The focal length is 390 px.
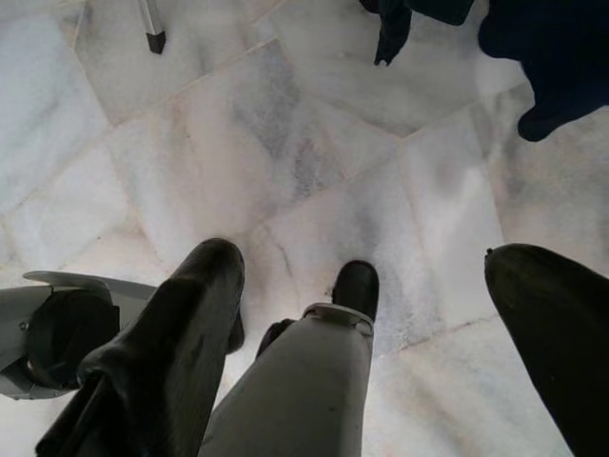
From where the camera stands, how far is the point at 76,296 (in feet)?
1.088

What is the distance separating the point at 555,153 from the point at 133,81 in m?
0.719

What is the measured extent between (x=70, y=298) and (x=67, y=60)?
0.579m

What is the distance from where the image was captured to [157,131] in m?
0.683

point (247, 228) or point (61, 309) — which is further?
point (247, 228)

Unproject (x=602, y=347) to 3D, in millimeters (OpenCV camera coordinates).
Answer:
(50, 21, 64)

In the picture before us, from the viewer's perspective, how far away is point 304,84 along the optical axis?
2.105ft

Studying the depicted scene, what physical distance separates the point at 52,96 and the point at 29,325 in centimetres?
57.4

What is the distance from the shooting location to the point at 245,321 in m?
0.670

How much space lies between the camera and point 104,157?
70.2cm

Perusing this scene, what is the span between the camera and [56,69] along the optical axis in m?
0.712

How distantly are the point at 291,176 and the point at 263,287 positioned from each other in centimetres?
19.6

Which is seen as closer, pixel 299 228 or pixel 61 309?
pixel 61 309

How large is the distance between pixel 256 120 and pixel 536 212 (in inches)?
18.80

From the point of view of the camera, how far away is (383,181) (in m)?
0.626

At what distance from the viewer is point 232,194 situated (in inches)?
26.22

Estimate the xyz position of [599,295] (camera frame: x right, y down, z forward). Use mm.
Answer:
(53, 13, 69)

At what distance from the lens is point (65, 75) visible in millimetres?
709

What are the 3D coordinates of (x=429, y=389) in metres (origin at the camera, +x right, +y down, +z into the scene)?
(0.206, 0.274, 0.626)
